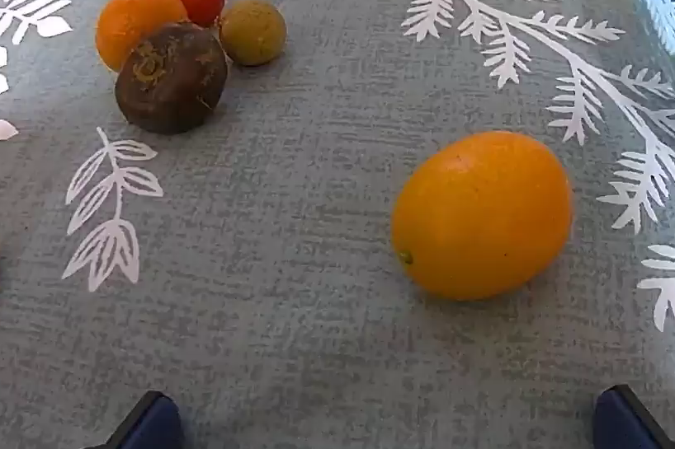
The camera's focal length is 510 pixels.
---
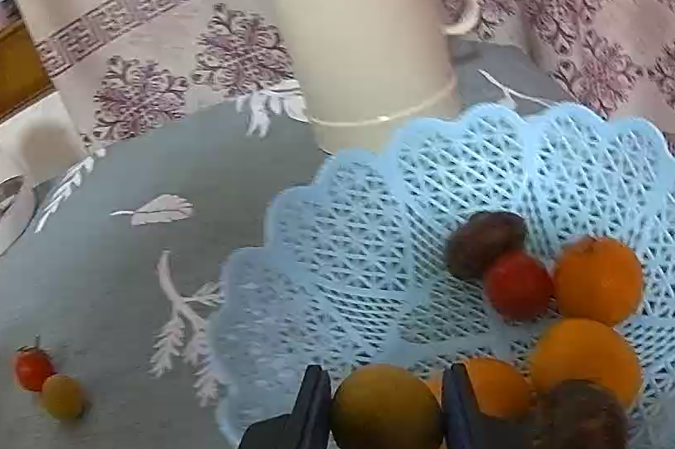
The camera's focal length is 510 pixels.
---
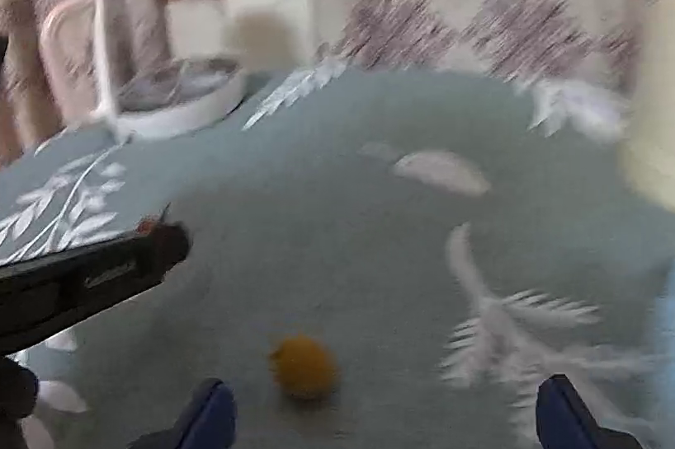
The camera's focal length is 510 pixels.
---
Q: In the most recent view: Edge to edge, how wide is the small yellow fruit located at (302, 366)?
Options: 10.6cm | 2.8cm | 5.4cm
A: 2.8cm
